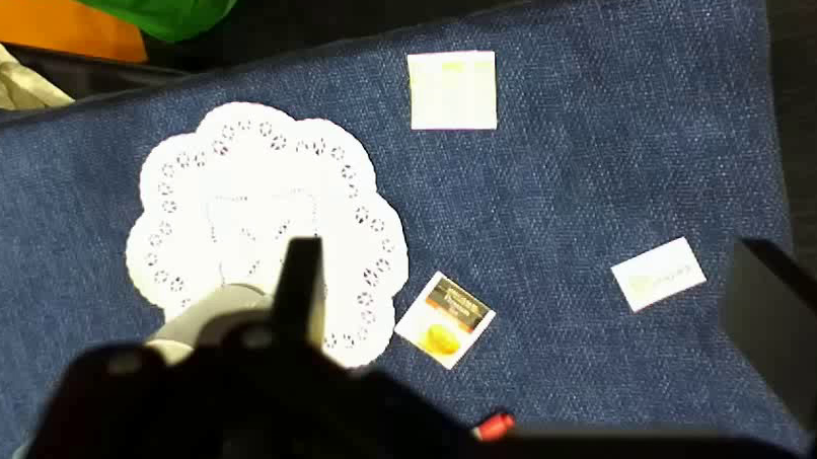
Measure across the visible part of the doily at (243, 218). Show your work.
True size ≈ 23.0 cm
Edge pixels: (141, 191), (407, 262)
Apparent size = √((407 - 141)² + (262 - 191)²) = 275 px
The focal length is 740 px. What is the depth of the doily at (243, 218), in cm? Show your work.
Distance from the camera = focal length · true size / apparent size = 740 · 23.0 / 275 = 61.9 cm
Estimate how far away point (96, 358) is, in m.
0.11
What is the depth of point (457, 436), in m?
0.09
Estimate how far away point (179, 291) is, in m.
0.64
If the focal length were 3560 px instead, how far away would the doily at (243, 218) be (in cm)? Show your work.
Distance from the camera = focal length · true size / apparent size = 3560 · 23.0 / 275 = 297.7 cm
